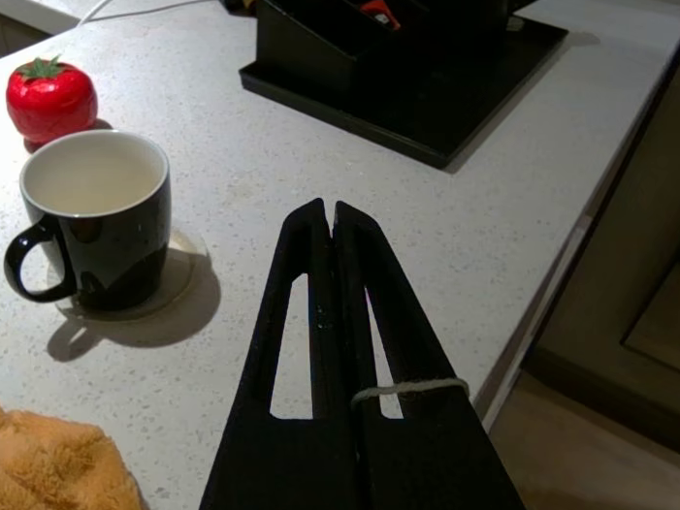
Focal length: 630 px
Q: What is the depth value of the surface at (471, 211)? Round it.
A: Close to 54 cm.
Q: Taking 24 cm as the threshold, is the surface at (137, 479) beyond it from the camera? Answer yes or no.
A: yes
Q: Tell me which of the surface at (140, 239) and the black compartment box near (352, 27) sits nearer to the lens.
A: The surface at (140, 239) is the nearer one.
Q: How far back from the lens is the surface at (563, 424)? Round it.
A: 138 cm, roughly.
